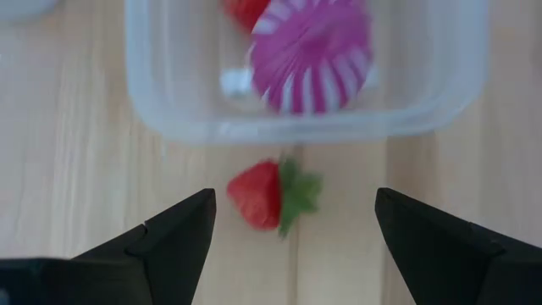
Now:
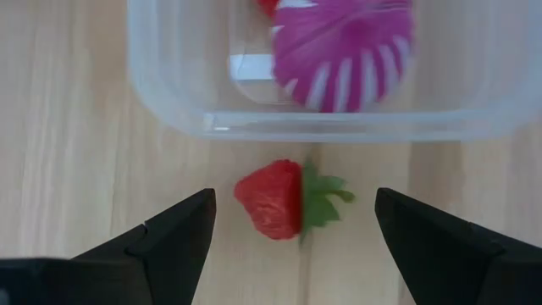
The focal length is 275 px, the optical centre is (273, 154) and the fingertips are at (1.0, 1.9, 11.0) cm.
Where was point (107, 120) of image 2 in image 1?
[120, 129]
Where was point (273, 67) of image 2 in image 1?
[250, 80]
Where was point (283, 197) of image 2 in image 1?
[265, 193]
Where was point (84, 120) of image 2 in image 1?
[101, 130]
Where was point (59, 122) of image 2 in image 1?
[81, 131]
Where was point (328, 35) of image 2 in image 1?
[290, 50]
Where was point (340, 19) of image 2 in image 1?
[300, 36]
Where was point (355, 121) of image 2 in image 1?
[327, 123]
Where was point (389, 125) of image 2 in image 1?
[361, 125]
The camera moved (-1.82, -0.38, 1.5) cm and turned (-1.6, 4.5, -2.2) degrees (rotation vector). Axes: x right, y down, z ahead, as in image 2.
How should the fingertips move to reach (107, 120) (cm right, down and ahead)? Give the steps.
Same point in image 1: (120, 129)
Lens distortion: small
With the camera's turn undone = (120, 129) rotated by (1.6, -4.5, 2.2) degrees = (91, 113)
Disparity in x = 91 - 107 = -16 px
Pixels from centre = 91 - 273 = -182 px
Depth = (focal length · move right - pixels from centre · move ahead) / disparity = (275 · (-1.82) - (-182) · 1.5) / (-16) = (-500.5 - (-273)) / (-16) = -227.5 / (-16) = 14.2 cm
Right of the camera = (x - centre x) · depth / focal length = (107 - 273) · 14.2 / 275 = -8.6 cm
Down from the camera = (y - centre y) · depth / focal length = (120 - 154) · 14.2 / 275 = -1.8 cm
Offset = (right, down, depth) - fingertips = (-8.6, -1.8, 14.2) - (1.0, 1.9, 11.0) = (-9.6, -3.7, 3.2) cm
Would the fingertips close on that exact spot? no
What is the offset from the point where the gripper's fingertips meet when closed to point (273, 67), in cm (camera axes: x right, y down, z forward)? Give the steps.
Same point in image 1: (250, 80)
Lens distortion: small
With the camera's turn undone = (250, 80) rotated by (1.6, -4.5, 2.2) degrees = (231, 70)
Disparity in x = 231 - 273 = -42 px
Pixels from centre = 231 - 273 = -42 px
Depth = (focal length · move right - pixels from centre · move ahead) / disparity = (275 · (-1.82) - (-42) · 1.5) / (-42) = (-500.5 - (-63)) / (-42) = -437.5 / (-42) = 10.4 cm
Right of the camera = (x - centre x) · depth / focal length = (273 - 273) · 10.4 / 275 = 0.0 cm
Down from the camera = (y - centre y) · depth / focal length = (67 - 154) · 10.4 / 275 = -3.3 cm
Offset = (right, down, depth) - fingertips = (0.0, -3.3, 10.4) - (1.0, 1.9, 11.0) = (-1.0, -5.2, -0.6) cm
Would the fingertips close on that exact spot? no
